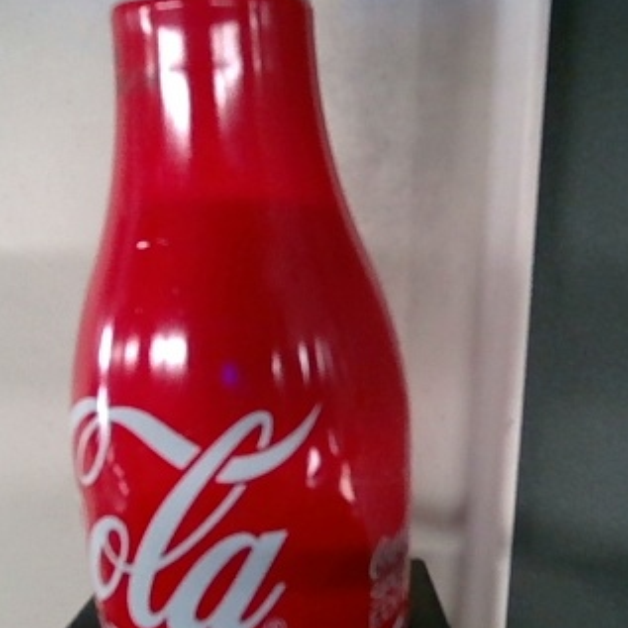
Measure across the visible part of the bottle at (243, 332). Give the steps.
Real size ≈ 4.2 cm
Endpoints: (80, 332), (391, 332)
Size in pixels = 391 - 80 = 311 px
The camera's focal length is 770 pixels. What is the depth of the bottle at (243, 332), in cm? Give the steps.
Distance = focal length * real size / size in pixels = 770 * 4.2 / 311 = 10.4 cm
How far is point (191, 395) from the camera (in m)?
0.095
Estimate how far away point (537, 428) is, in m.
0.167
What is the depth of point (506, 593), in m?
0.172
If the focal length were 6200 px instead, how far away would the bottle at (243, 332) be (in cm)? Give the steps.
Distance = focal length * real size / size in pixels = 6200 * 4.2 / 311 = 83.7 cm
